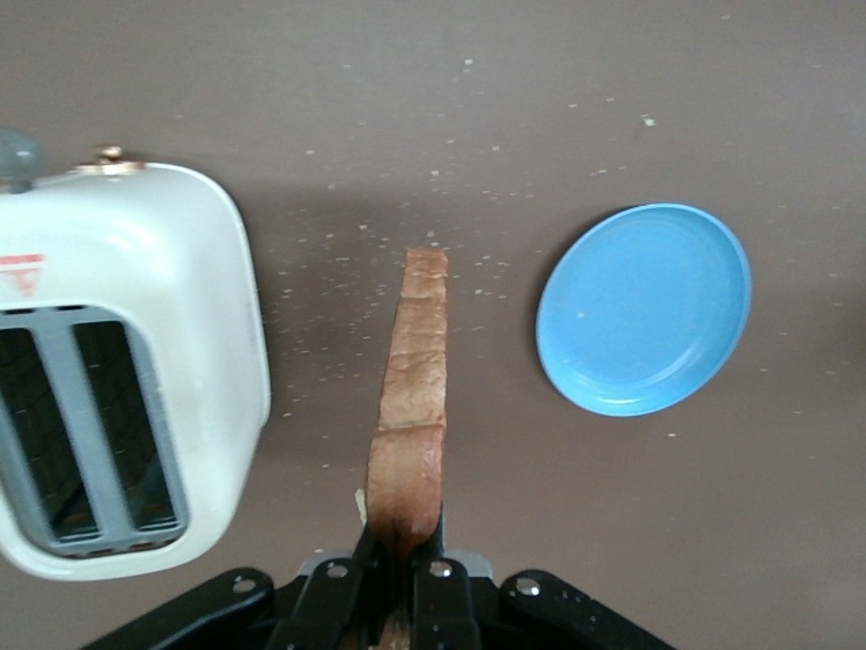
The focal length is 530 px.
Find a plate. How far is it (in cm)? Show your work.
Location: (644, 305)
Edge pixels: (562, 391), (726, 228)
Size in the image = √((726 − 562)² + (391 − 228)²) = 231 px
Actual size ≈ 19.7 cm
Distance from the camera = focal length × actual size / size in the image = 530 × 19.7 / 231 = 45.2 cm
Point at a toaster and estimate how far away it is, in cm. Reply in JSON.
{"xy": [137, 304], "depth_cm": 24.8}
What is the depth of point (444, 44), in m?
0.376
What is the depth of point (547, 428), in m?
0.515
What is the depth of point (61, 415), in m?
0.281
